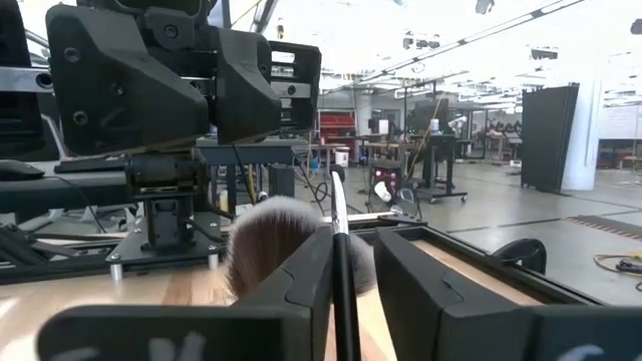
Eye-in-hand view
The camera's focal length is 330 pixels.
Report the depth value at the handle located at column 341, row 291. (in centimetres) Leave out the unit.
9.3
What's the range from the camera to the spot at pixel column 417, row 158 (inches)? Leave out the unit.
177.1
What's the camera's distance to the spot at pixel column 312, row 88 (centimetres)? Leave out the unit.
20.3
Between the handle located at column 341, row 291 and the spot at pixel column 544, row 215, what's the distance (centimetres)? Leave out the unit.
448.8
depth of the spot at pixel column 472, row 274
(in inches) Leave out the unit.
14.8
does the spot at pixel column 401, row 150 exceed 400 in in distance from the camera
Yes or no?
No
